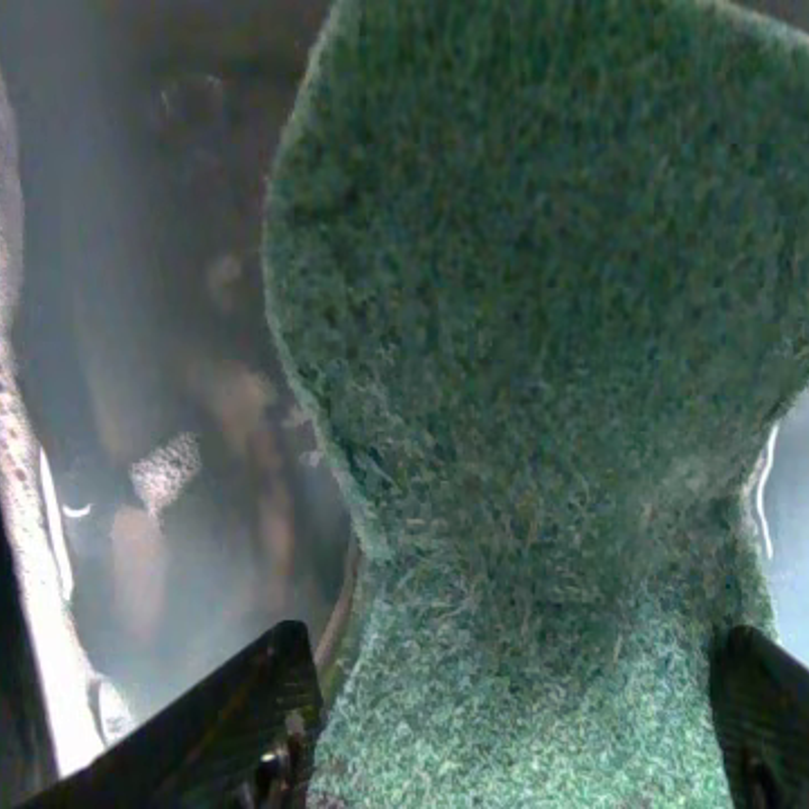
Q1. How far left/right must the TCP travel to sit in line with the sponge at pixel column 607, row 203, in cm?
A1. Right: 1.0 cm.

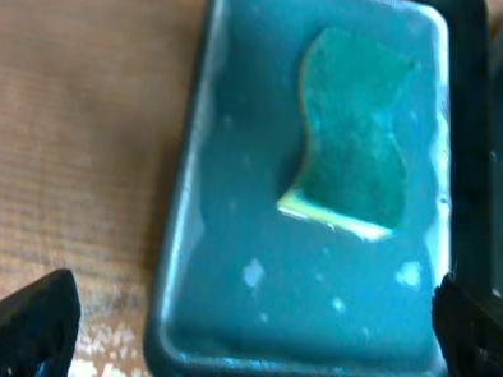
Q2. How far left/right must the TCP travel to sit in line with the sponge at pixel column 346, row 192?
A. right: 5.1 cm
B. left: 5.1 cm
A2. A. right: 5.1 cm

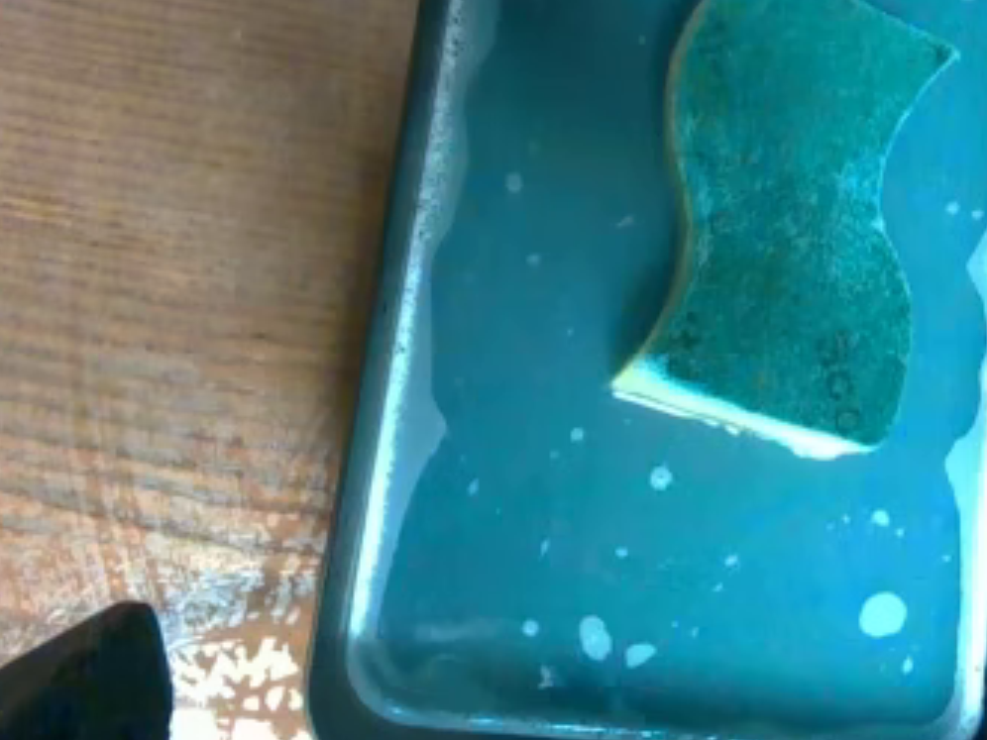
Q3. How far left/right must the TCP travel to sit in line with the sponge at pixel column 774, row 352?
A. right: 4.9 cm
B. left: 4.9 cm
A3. A. right: 4.9 cm

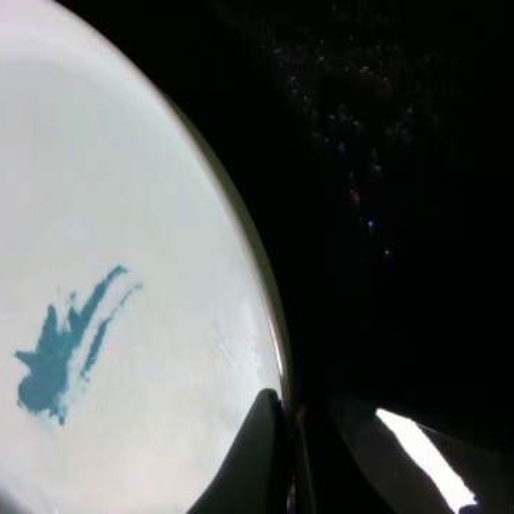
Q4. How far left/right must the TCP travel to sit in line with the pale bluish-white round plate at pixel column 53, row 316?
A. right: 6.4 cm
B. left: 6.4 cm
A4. B. left: 6.4 cm

